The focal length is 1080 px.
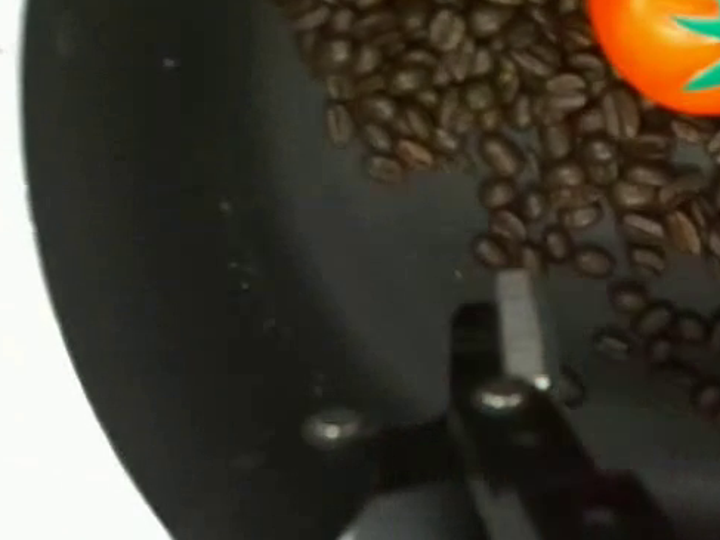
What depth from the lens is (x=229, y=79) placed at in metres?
0.262

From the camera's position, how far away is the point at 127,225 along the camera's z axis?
0.226m

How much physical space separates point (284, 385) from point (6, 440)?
0.122 meters

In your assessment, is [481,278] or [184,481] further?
[481,278]

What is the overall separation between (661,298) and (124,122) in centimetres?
13.7

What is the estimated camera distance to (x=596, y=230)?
268mm

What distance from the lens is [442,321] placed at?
0.285 meters

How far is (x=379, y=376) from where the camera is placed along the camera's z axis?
286 millimetres

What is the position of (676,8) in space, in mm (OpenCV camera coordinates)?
(63, -52, 209)

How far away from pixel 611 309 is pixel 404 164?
64 mm

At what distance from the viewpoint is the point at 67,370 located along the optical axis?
206 millimetres

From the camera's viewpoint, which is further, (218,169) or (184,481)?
(218,169)

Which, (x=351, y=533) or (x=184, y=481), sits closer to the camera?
(x=351, y=533)

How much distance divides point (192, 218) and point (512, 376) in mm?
136

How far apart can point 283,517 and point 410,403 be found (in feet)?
0.596

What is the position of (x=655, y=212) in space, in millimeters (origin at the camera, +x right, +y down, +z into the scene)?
(73, -14, 261)

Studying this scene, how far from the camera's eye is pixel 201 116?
0.833ft

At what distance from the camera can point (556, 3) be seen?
9.72 inches

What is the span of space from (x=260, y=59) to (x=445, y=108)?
0.047 m

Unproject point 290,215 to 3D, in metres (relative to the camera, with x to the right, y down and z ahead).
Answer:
(-0.017, -0.014, 0.279)

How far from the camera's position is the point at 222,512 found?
4.22 inches

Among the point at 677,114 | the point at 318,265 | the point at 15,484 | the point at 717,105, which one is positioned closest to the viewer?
the point at 717,105

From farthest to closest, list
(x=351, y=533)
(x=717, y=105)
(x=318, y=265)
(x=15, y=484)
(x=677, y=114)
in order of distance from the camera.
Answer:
(x=15, y=484)
(x=318, y=265)
(x=677, y=114)
(x=717, y=105)
(x=351, y=533)
